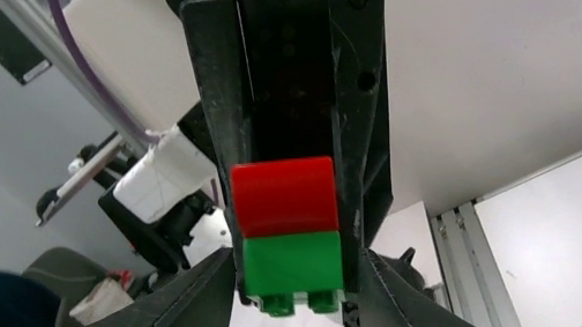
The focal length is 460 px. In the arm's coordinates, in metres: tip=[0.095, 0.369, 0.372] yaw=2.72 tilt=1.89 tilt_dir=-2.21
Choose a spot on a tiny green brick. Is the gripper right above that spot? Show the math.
Tiny green brick: pixel (284, 265)
Going straight down, the gripper lands at: (293, 259)
Gap right in the image ≈ -0.002 m
Gap up in the image ≈ -0.003 m
Image right, in the arm's axes = (cos(yaw), sin(yaw)) = (cos(2.72), sin(2.72)) = (-0.912, 0.409)
Image up, in the arm's axes = (-sin(yaw), cos(yaw)) = (-0.409, -0.912)
Move = gap right × image right + gap up × image up = -0.002 × (-0.912, 0.409) + (-0.003) × (-0.409, -0.912) = (0.003, 0.002) m
New position = tip + move = (0.095, 0.369) + (0.003, 0.002) = (0.098, 0.371) m
Distance to move = √(0.003² + 0.002²) = 0.004 m
Lined up (within 0.02 m)? 0.004 < 0.02, so yes
